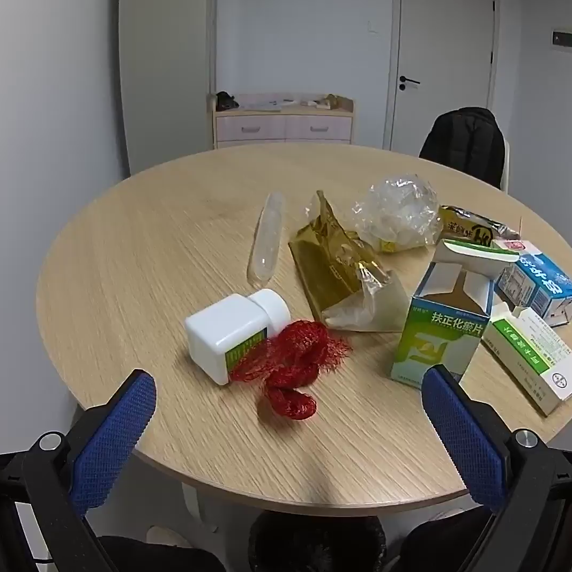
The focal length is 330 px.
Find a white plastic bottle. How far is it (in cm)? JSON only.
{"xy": [223, 331], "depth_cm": 19.6}
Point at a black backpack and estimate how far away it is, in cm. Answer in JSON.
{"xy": [465, 140], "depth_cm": 96.2}
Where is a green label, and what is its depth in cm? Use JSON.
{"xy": [503, 326], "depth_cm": 22.4}
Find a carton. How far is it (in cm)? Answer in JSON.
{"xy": [452, 302], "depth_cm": 16.4}
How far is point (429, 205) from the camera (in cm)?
30.8
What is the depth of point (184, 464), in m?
0.160
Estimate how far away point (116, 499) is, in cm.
68.6
